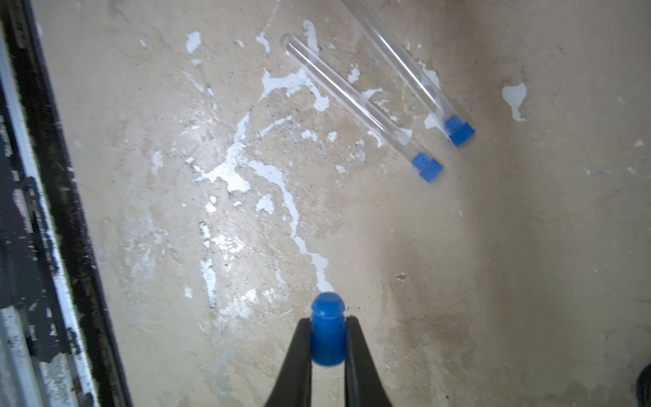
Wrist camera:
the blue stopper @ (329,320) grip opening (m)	0.013
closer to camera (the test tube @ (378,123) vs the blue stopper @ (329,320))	blue stopper
